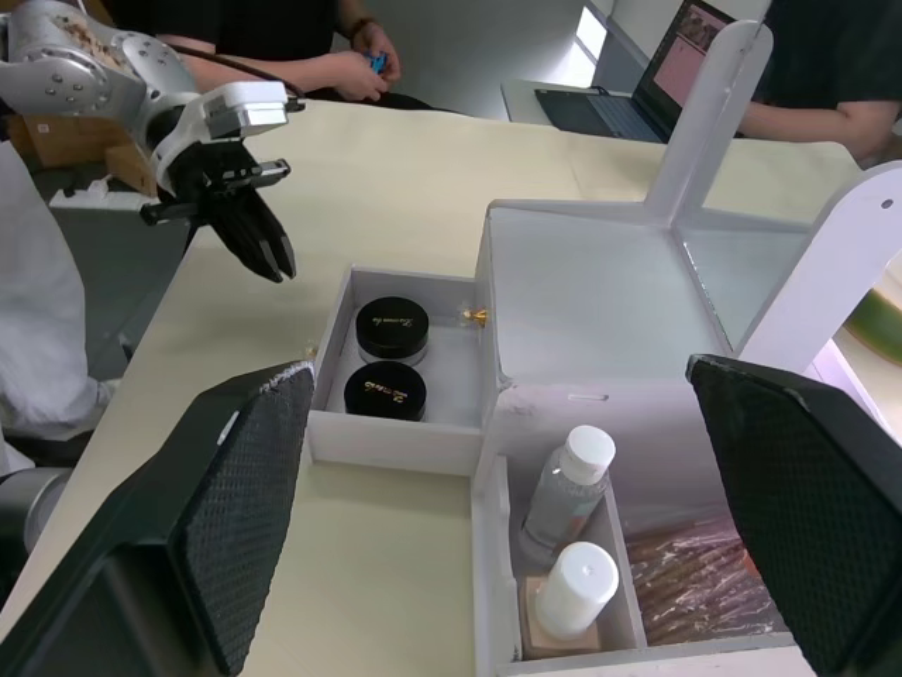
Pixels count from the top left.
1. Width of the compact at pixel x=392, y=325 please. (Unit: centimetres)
5.1 cm
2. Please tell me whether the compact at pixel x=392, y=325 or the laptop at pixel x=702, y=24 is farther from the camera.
The more distant is the laptop.
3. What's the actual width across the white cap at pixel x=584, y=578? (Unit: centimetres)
Probably around 2.5 cm.
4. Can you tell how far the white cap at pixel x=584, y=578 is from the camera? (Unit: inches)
Its depth is about 8.6 in.
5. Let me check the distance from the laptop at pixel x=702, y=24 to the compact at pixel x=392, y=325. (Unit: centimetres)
Roughly 101.3 cm in a straight line.
